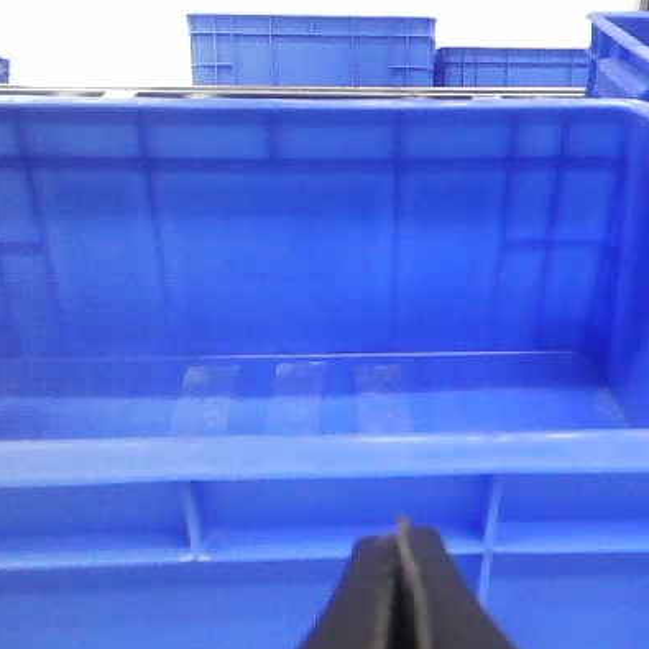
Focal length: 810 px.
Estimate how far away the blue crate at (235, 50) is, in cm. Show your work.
True size: about 42.2 cm
Edges: (193, 50), (434, 50)
Apparent size = 434 - 193 = 241 px
Distance = focal length * true size / apparent size = 810 * 42.2 / 241 = 141.8 cm
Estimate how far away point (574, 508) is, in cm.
19.1
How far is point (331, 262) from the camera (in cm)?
48.5
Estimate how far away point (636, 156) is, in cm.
44.8
